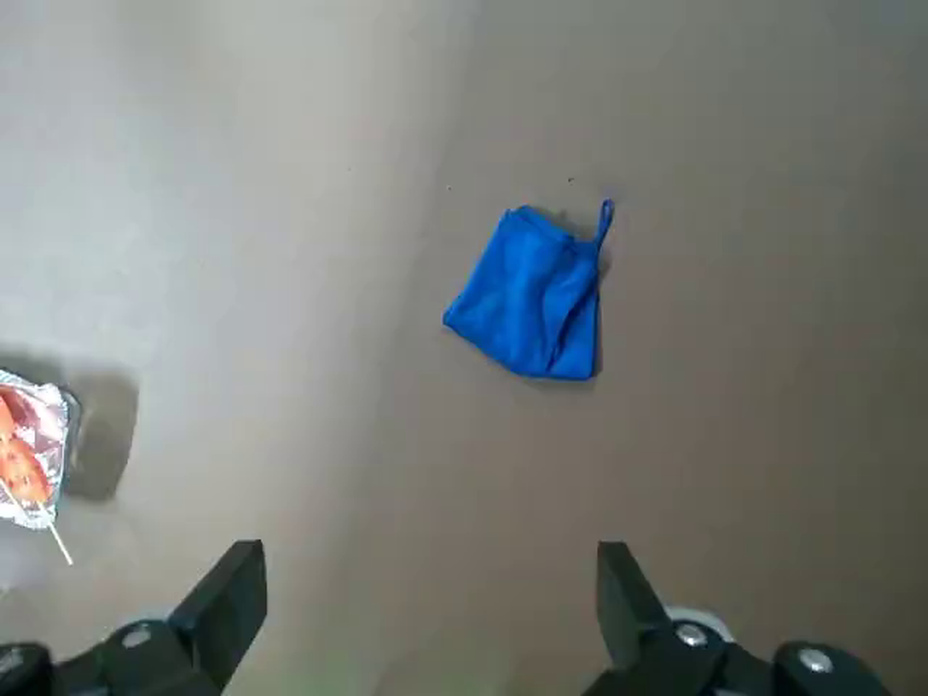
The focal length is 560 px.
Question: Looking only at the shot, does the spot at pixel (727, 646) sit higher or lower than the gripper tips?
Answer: Lower.

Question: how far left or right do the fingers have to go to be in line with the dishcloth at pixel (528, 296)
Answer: Right 0.070 m.

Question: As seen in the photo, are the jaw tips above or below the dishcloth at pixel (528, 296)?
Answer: Below.

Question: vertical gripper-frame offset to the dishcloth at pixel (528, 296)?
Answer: Up 0.061 m.

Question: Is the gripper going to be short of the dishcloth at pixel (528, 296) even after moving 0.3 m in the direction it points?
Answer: Yes.

